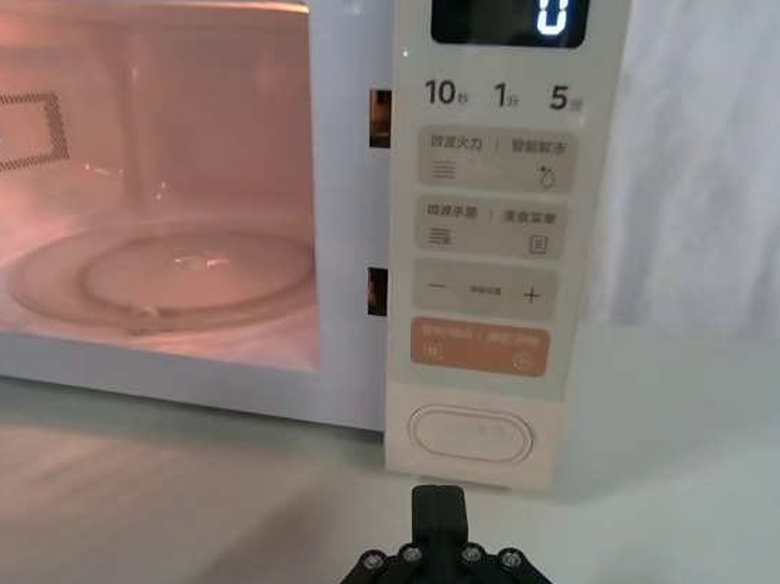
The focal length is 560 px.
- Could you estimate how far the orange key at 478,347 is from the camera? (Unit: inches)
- 9.4in
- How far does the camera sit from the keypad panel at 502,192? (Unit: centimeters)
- 21.1cm
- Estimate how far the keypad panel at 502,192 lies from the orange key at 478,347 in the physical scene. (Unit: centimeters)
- 6.7cm
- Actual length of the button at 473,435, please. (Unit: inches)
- 2.3in
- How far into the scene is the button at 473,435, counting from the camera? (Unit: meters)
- 0.258m
